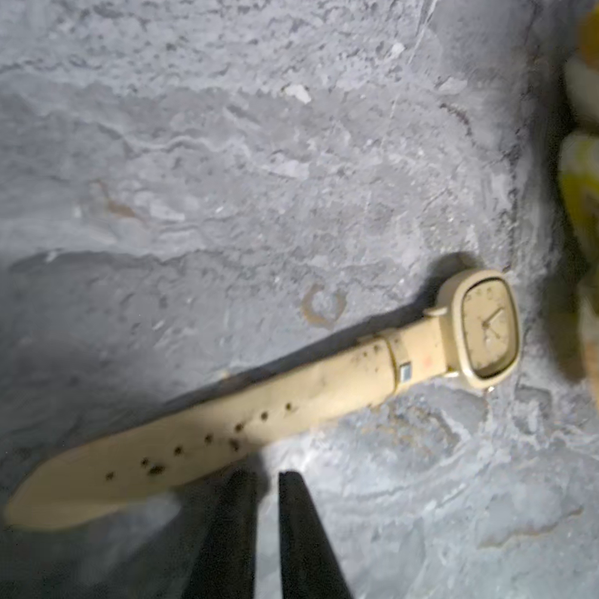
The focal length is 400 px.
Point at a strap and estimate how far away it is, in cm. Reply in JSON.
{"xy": [204, 445], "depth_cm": 9.2}
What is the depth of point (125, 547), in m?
0.088
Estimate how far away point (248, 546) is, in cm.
7.8
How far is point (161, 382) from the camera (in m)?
0.092
